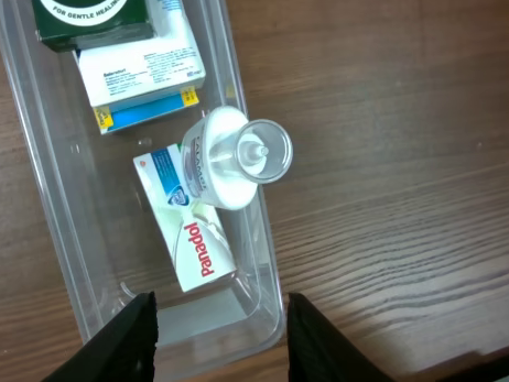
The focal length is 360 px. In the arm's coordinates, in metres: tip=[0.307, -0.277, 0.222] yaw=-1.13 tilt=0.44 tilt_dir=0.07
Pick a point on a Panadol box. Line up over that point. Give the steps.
Panadol box: pixel (192, 233)
Spot straight below the gripper: (181, 213)
Gap right in the picture ~ 0.009 m
Gap up in the picture ~ -0.018 m
Picture right, in the arm's axes = (cos(yaw), sin(yaw)) = (cos(-1.13), sin(-1.13)) = (0.427, -0.904)
Picture up, in the arm's axes = (-sin(yaw), cos(yaw)) = (0.904, 0.427)
Move = gap right * picture right + gap up * picture up = 0.009 * (0.427, -0.904) + (-0.018) * (0.904, 0.427) = (-0.012, -0.016) m
New position = tip + move = (0.307, -0.277) + (-0.012, -0.016) = (0.295, -0.293) m
Distance to move = sqrt((-0.012)**2 + (-0.016)**2) = 0.02000 m
Lined up before moving (within 0.02 m)? 0.02000 >= 0.02, so no
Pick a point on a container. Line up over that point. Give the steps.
Container: pixel (38, 173)
Spot straight below the gripper: (181, 213)
Gap right in the picture ~ -0.087 m
Gap up in the picture ~ 0.033 m
Picture right, in the arm's axes = (cos(yaw), sin(yaw)) = (cos(-1.13), sin(-1.13)) = (0.427, -0.904)
Picture up, in the arm's axes = (-sin(yaw), cos(yaw)) = (0.904, 0.427)
Move = gap right * picture right + gap up * picture up = -0.087 * (0.427, -0.904) + 0.033 * (0.904, 0.427) = (-0.007, 0.093) m
New position = tip + move = (0.307, -0.277) + (-0.007, 0.093) = (0.300, -0.184) m
Distance to move = sqrt((-0.007)**2 + 0.093**2) = 0.093 m
Lined up before moving (within 0.02 m)? 0.093 >= 0.02, so no
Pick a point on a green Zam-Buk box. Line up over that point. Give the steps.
Green Zam-Buk box: pixel (86, 9)
Spot straight below the gripper: (181, 213)
Gap right in the picture ~ -0.059 m
Gap up in the picture ~ 0.128 m
Picture right, in the arm's axes = (cos(yaw), sin(yaw)) = (cos(-1.13), sin(-1.13)) = (0.427, -0.904)
Picture up, in the arm's axes = (-sin(yaw), cos(yaw)) = (0.904, 0.427)
Move = gap right * picture right + gap up * picture up = -0.059 * (0.427, -0.904) + 0.128 * (0.904, 0.427) = (0.091, 0.108) m
New position = tip + move = (0.307, -0.277) + (0.091, 0.108) = (0.398, -0.169) m
Distance to move = sqrt(0.091**2 + 0.108**2) = 0.141 m
Lined up before moving (within 0.02 m)? 0.141 >= 0.02, so no
